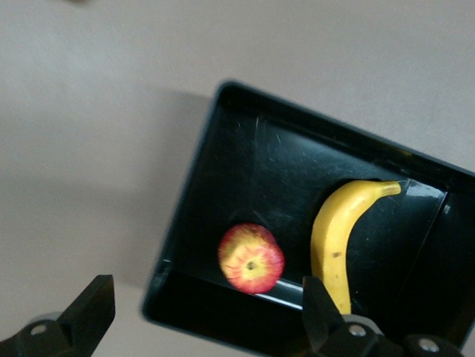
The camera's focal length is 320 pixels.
- Give me the side offset to the apple @ <251, 257>, measured from the fingertips.
[A] 3 centimetres left
[B] 3 centimetres right
- B
- Give me the side offset to the banana @ <333, 235>, measured from the fingertips.
[A] 13 centimetres right
[B] 13 centimetres left
- A
- How far is it, along the gripper's heading, from the fingertips to the banana @ <333, 235>?
[A] 79 centimetres
[B] 20 centimetres
[C] 10 centimetres
[D] 40 centimetres
- B
